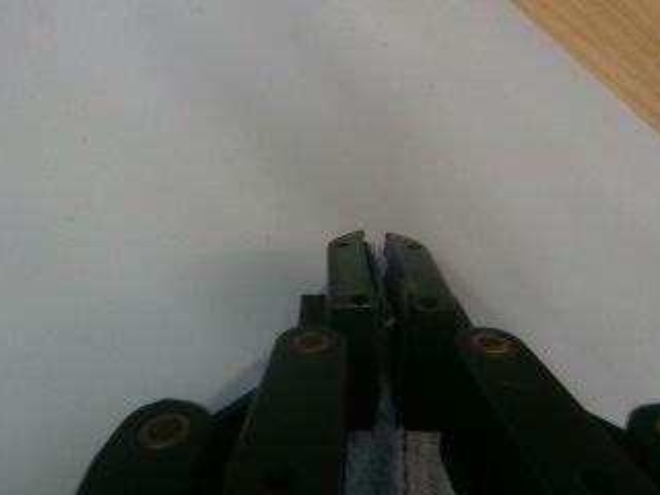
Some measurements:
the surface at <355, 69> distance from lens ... 5.5 inches
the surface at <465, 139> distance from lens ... 5.4 inches
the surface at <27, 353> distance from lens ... 4.3 inches
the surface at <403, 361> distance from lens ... 3.0 inches
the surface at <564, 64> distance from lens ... 5.9 inches
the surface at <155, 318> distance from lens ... 4.5 inches
